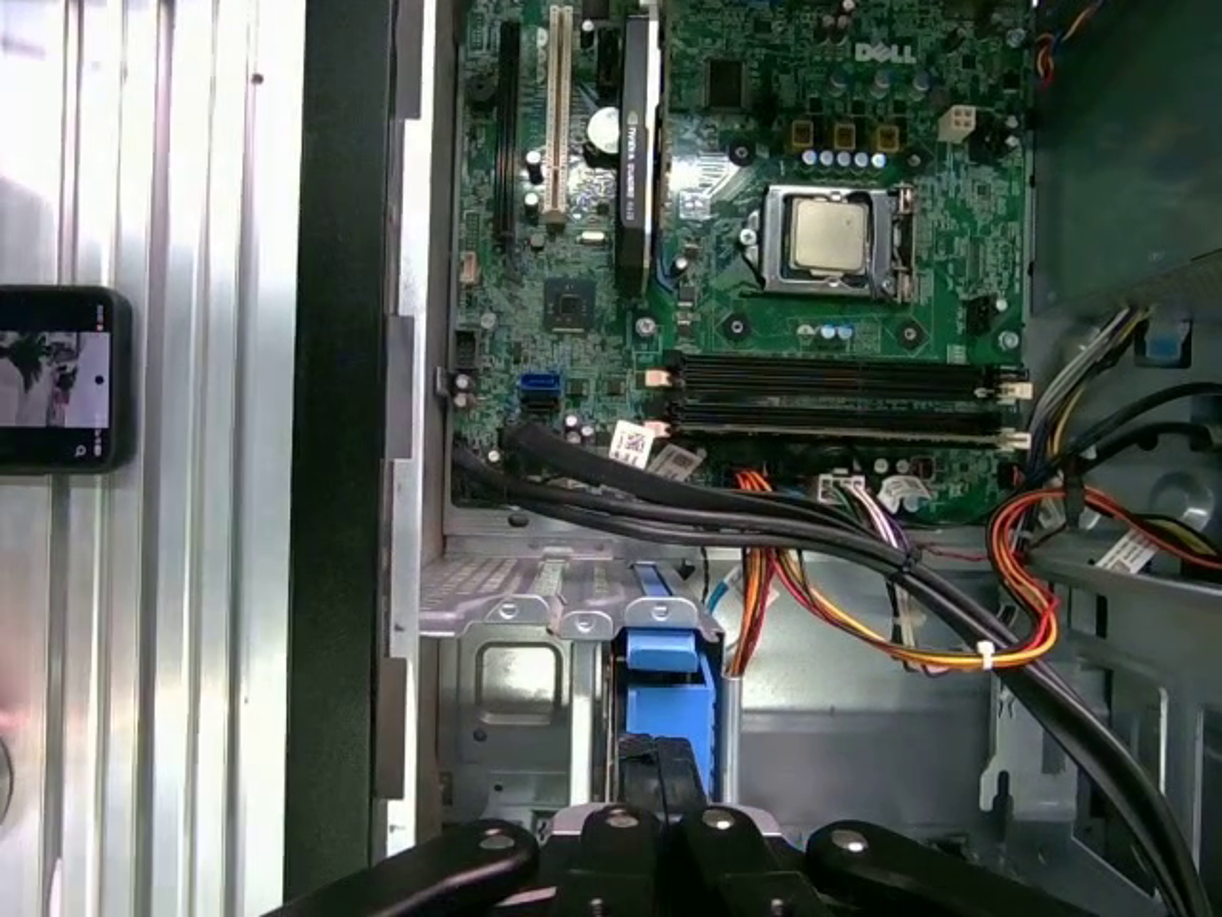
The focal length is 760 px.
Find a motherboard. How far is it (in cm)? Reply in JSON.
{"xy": [739, 247], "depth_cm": 32.1}
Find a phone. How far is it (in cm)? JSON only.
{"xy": [65, 335], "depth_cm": 31.6}
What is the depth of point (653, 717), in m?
0.179
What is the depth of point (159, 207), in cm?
33.0
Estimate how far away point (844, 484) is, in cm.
29.8
